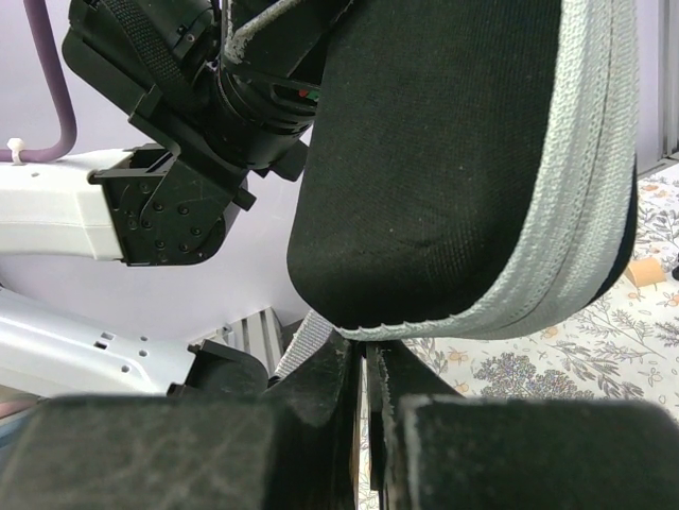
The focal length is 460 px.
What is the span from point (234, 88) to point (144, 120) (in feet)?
0.192

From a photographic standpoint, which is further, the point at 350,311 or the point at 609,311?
the point at 609,311

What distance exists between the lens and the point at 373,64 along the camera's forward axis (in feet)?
0.351

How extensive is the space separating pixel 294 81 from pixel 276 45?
15 mm

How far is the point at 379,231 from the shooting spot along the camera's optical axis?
0.089m

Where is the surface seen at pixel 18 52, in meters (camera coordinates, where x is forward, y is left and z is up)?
(0.521, 0.350, 0.221)

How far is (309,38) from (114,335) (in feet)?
0.968

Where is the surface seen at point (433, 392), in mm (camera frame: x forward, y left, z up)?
(79, -16, -24)

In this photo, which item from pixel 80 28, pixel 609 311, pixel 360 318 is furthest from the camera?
pixel 609 311

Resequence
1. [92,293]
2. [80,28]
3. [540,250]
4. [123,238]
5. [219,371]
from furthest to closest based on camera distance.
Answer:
[92,293], [219,371], [123,238], [80,28], [540,250]

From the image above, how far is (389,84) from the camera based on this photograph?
0.100 metres

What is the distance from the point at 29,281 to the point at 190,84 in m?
0.511

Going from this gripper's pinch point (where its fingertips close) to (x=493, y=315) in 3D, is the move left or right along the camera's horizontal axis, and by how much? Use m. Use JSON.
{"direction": "right", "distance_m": 0.019}

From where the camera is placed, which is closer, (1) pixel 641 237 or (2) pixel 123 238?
(2) pixel 123 238

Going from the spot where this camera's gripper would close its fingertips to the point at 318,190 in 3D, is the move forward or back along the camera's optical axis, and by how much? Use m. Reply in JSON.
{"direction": "back", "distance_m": 0.039}

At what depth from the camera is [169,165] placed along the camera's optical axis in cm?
26.7

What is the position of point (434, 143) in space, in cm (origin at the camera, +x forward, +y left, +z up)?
(8.3, -1.7, 2.0)

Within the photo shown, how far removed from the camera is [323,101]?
4.78 inches

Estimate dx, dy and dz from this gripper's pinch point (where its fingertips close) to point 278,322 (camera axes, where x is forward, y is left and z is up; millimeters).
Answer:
(549, 99, -82)

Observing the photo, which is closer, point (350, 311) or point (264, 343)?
point (350, 311)

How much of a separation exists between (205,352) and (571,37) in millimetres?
361

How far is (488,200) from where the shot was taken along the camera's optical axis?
7.1 cm

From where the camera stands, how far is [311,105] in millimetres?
211

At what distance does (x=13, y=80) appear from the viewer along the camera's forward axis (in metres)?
0.529

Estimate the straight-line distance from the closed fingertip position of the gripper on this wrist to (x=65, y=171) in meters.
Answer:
0.213

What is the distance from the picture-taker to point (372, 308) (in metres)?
0.094

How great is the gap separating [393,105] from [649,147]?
840 millimetres
